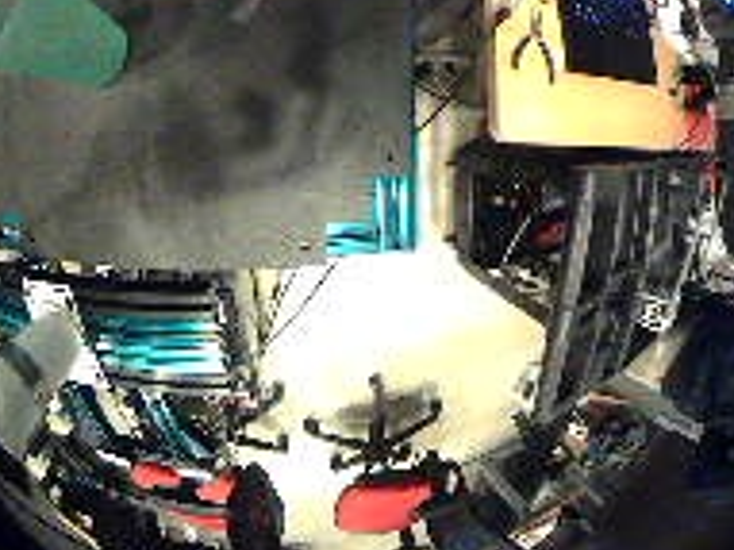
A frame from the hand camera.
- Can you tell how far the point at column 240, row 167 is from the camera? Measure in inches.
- approximately 10.8 inches
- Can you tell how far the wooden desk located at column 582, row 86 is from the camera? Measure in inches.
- approximately 13.6 inches
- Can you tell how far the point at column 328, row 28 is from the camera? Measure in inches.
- approximately 9.1 inches
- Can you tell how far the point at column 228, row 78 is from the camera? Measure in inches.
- approximately 9.2 inches
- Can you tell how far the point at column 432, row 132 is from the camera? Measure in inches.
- approximately 49.3 inches
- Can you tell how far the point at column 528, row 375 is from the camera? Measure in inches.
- approximately 84.5 inches
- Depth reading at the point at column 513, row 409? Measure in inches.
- approximately 90.9 inches
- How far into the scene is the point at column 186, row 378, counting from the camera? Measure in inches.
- approximately 18.3 inches
